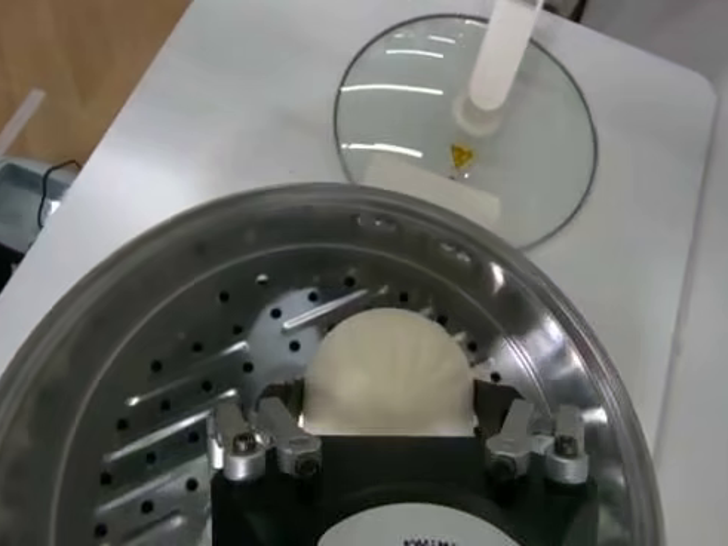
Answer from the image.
| range the surface at x=243, y=101 to the held bun located at x=386, y=374 | 0.392 m |
| depth reading for the held bun located at x=386, y=374 | 0.223 m |
| the surface at x=702, y=438 depth (from camera) | 0.392 m |
| deeper of the surface at x=229, y=217 and the surface at x=466, y=350 | The surface at x=466, y=350 |
| the surface at x=663, y=143 observed depth | 0.543 m |
